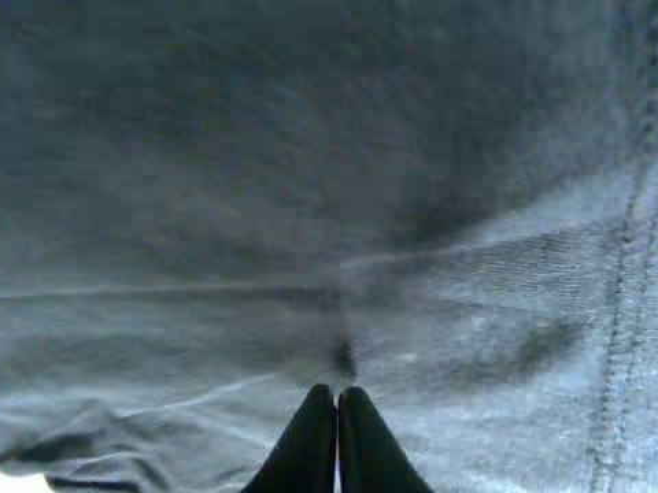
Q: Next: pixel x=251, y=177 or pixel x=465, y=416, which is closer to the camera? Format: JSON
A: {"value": "pixel x=251, y=177"}
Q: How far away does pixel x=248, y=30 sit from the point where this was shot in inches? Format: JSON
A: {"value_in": 2.4}
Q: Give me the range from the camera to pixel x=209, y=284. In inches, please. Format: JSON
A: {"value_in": 3.7}
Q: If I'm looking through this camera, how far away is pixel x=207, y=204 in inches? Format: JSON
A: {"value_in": 3.2}
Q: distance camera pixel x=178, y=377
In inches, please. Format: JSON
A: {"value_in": 4.5}
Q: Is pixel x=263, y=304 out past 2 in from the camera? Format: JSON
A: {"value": true}
